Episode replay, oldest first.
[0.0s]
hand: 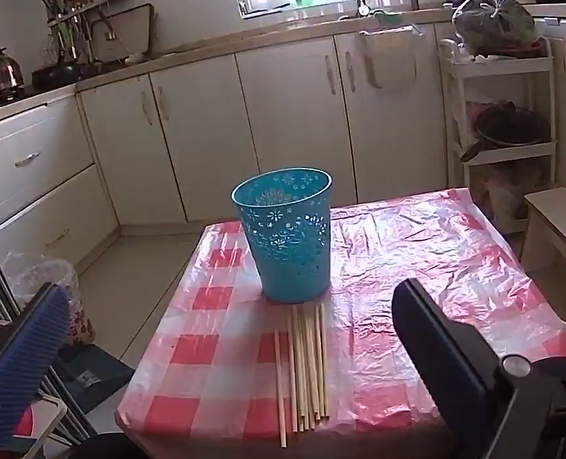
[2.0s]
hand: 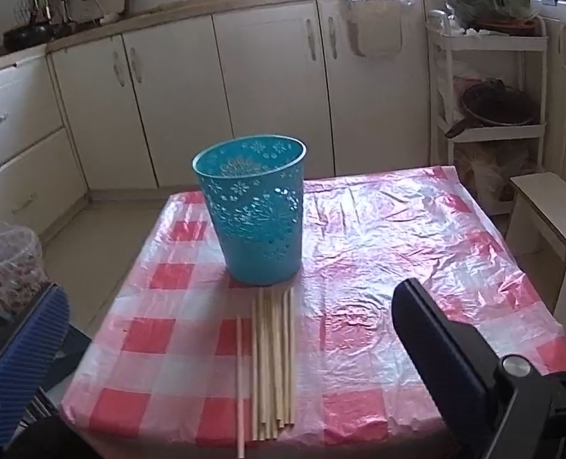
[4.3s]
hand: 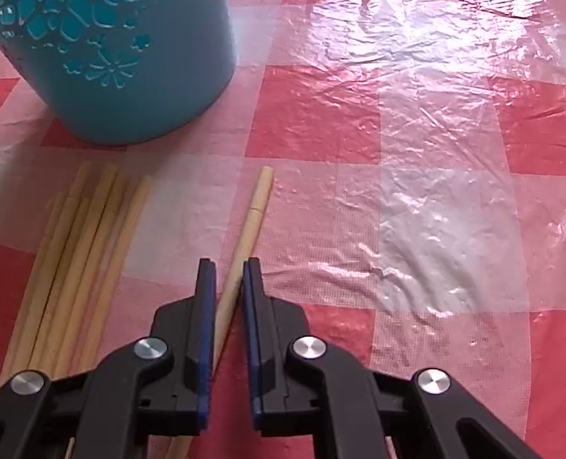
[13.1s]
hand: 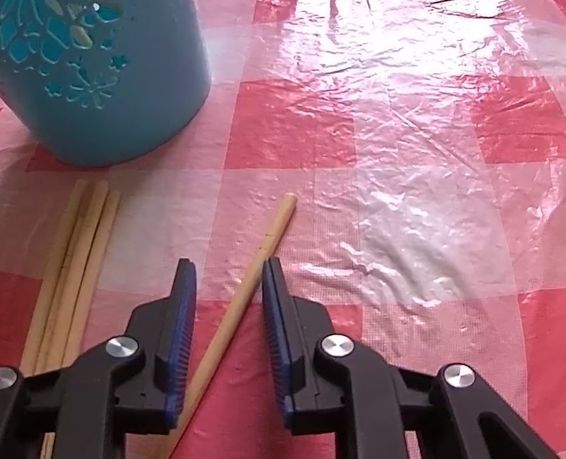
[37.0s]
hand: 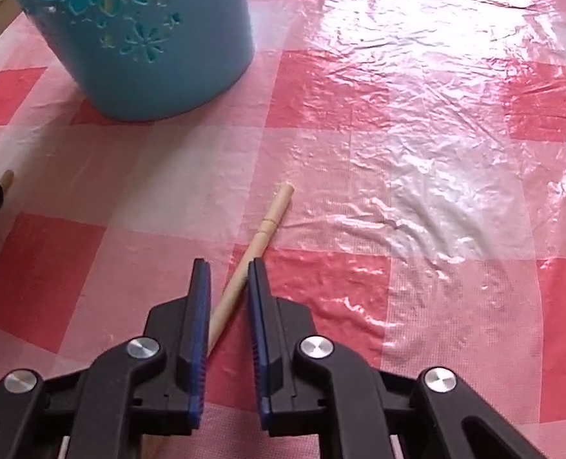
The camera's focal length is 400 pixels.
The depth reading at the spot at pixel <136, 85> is sixteen centimetres.
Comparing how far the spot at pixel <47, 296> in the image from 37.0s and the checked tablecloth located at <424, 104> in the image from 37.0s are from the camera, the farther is the checked tablecloth located at <424, 104> in the image from 37.0s.
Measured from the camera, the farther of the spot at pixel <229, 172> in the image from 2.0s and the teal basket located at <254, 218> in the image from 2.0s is the spot at pixel <229, 172> in the image from 2.0s.
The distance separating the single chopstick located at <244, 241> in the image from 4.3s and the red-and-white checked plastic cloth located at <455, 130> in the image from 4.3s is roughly ten centimetres.
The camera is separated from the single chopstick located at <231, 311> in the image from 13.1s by thirteen centimetres.
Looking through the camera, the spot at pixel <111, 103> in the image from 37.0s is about seventeen centimetres away.
